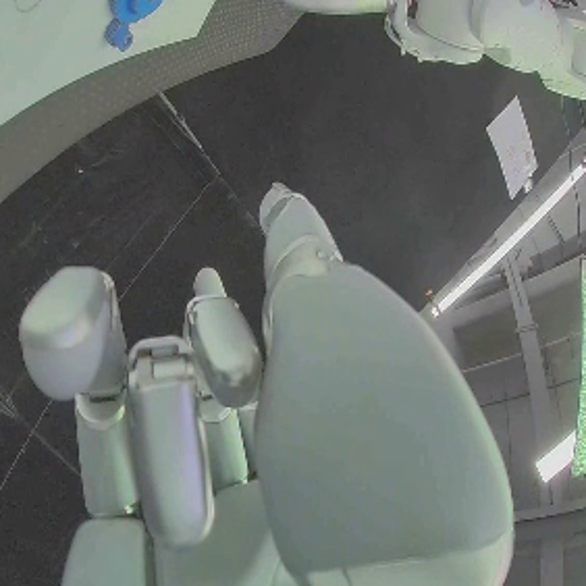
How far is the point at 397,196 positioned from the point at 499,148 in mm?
506

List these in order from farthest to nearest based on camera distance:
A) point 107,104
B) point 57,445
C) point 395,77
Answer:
point 395,77
point 57,445
point 107,104

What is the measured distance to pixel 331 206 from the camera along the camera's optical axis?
1109 mm

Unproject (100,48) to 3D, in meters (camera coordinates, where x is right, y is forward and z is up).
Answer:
(-0.179, 0.190, 0.185)

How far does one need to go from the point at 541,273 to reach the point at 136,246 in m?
3.633

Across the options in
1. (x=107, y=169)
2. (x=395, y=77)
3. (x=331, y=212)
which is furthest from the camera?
(x=331, y=212)

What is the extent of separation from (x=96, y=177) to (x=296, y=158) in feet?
2.265

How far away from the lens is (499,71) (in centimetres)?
83.0

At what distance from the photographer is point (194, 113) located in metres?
0.919

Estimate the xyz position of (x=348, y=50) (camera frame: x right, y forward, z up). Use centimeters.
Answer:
(19.0, 84.7, 68.6)

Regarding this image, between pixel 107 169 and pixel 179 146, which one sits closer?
pixel 107 169

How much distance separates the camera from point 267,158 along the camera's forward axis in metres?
1.019

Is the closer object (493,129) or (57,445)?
(57,445)

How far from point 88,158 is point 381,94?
38.89 inches

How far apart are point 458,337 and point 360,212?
2584 mm

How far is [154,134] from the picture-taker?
0.821 metres

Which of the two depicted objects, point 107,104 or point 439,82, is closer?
point 107,104

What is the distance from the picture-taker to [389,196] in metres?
1.089

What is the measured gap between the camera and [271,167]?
103.5 centimetres

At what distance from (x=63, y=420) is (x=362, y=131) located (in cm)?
120.8

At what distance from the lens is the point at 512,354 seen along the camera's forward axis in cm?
233.6

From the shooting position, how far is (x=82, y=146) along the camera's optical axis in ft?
2.076

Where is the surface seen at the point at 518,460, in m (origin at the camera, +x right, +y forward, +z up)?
(2.177, 1.986, -1.269)
